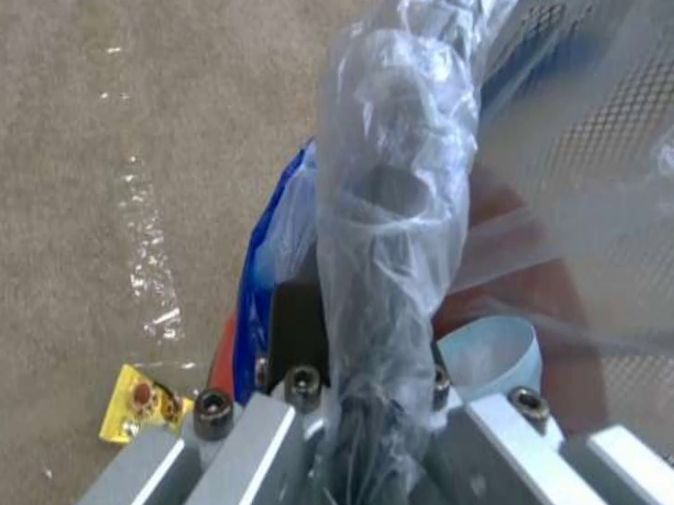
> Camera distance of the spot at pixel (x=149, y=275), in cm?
46.5
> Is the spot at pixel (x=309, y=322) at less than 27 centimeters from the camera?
yes
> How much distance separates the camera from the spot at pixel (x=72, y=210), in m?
0.453
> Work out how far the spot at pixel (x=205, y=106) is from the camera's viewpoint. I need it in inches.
22.8
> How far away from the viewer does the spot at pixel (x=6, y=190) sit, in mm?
430
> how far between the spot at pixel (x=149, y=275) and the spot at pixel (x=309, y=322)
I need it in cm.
40.2
